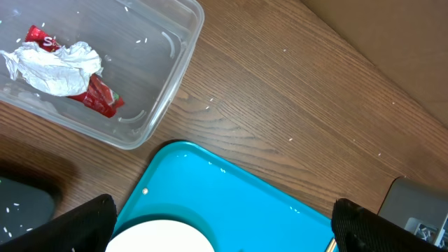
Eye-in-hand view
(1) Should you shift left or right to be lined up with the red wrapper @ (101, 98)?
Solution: left
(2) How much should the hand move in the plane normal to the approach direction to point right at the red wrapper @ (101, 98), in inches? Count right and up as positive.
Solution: [-6.4, -1.0]
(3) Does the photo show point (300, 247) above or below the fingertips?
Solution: below
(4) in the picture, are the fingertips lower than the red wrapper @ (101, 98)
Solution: yes
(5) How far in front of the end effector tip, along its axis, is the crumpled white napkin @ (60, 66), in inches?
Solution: 7.8
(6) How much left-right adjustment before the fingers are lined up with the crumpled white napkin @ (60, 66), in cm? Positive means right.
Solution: -19.3
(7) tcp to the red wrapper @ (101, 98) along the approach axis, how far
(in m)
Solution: 0.213
